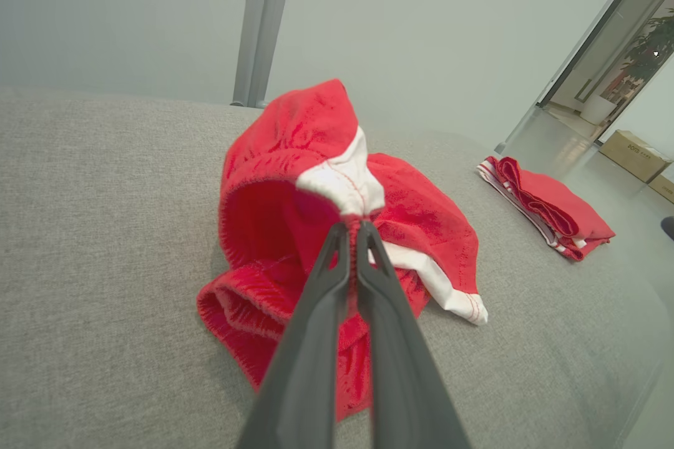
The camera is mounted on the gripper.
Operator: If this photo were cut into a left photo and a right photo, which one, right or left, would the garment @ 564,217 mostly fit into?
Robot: Right
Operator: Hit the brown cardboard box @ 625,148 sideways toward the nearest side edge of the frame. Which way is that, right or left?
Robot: Right
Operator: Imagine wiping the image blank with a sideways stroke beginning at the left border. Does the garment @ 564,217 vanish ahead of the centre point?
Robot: No
